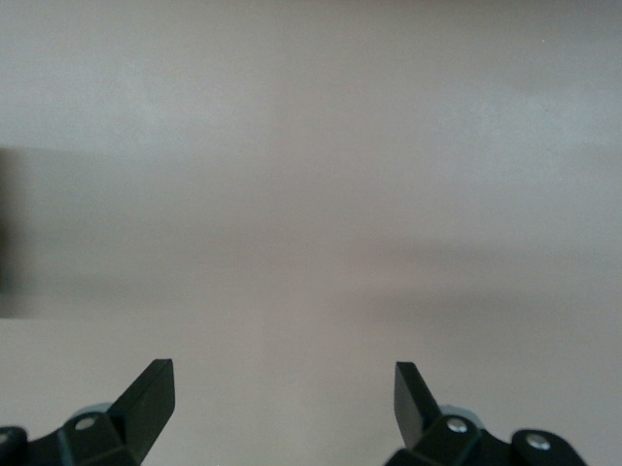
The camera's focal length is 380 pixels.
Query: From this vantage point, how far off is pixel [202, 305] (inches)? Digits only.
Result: 22.4
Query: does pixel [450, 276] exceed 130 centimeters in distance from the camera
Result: no
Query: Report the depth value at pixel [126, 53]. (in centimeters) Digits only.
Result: 50.2
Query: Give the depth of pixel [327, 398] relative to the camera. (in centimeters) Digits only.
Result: 60.6
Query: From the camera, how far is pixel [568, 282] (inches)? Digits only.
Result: 22.9
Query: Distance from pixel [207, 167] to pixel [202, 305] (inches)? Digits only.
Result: 8.1
